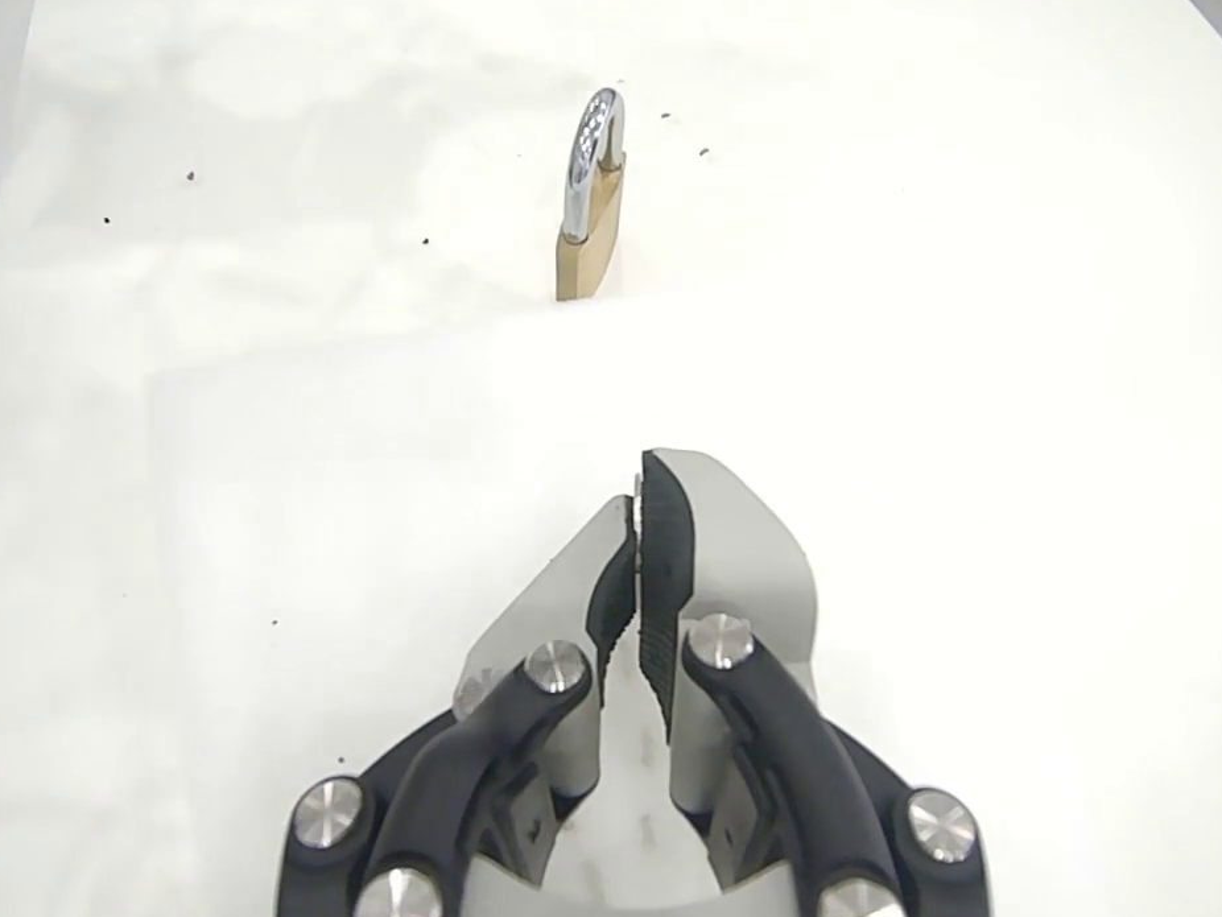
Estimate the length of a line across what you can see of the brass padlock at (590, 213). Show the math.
Real size ≈ 6.0 cm
Edge pixels: (578, 299), (609, 87)
Apparent size = sqrt((609 - 578)^2 + (299 - 87)^2) = 214 px
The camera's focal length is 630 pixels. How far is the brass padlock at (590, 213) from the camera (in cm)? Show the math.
Depth = focal length * real size / apparent size = 630 * 6.0 / 214 = 17.7 cm
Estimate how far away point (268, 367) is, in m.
0.195
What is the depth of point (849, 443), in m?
0.200
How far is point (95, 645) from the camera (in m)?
0.160
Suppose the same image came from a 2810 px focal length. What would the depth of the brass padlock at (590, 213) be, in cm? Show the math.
Depth = focal length * real size / apparent size = 2810 * 6.0 / 214 = 78.8 cm
